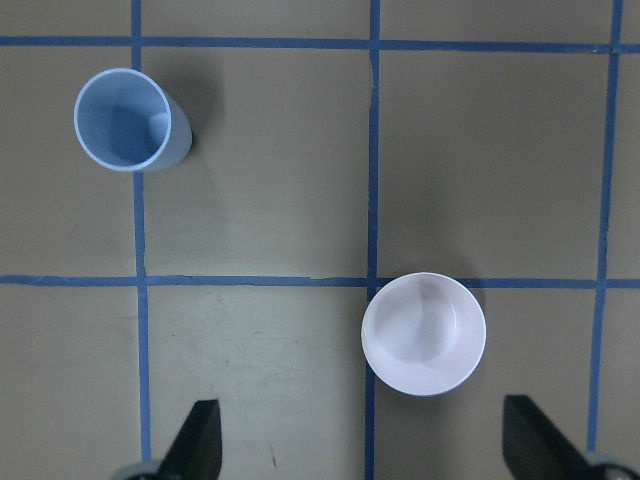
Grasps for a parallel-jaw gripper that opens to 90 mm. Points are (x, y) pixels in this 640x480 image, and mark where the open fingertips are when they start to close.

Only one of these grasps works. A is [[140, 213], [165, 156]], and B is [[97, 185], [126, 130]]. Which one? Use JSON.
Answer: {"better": "B", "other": "finger_hits_object"}

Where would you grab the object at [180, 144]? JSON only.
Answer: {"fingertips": [[150, 69], [171, 171]]}

